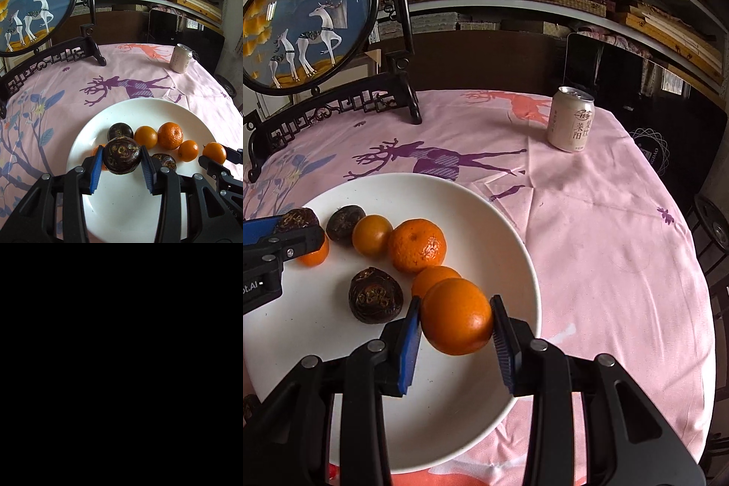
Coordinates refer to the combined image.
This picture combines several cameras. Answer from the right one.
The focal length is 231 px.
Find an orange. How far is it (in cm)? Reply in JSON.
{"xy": [458, 316], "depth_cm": 9.7}
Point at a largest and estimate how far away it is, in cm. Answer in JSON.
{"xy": [416, 245], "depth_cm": 16.3}
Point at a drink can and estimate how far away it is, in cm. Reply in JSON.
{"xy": [572, 120], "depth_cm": 24.9}
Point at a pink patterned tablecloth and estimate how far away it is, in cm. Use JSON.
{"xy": [611, 243], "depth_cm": 19.3}
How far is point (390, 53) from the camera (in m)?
0.294
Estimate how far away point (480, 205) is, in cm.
19.1
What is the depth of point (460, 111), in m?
0.374
